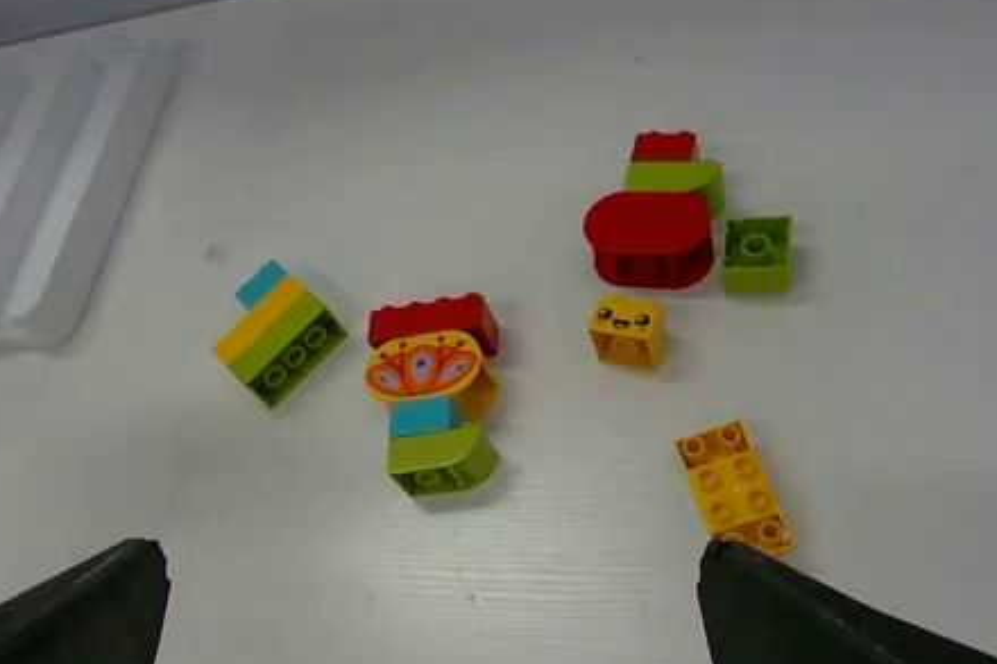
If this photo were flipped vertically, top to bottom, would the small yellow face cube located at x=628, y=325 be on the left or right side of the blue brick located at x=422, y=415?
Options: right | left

right

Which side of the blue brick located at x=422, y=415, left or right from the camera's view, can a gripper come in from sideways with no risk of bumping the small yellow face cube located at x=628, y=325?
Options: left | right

left

